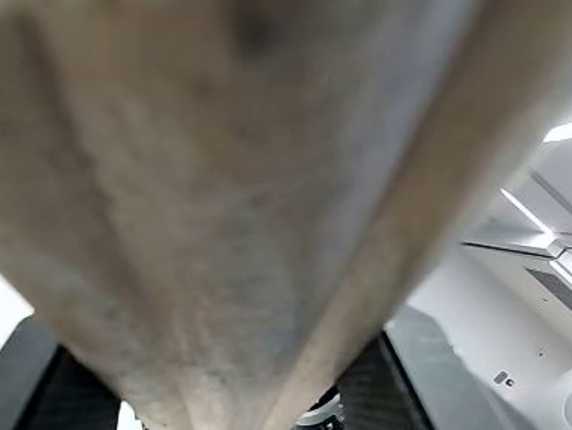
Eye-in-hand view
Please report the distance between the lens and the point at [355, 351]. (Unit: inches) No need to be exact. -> 3 inches
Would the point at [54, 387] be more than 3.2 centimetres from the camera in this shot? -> Yes
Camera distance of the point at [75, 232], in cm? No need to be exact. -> 5 centimetres
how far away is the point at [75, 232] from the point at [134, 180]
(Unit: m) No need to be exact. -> 0.01 metres
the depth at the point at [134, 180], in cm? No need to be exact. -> 4 centimetres
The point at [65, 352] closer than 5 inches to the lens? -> Yes
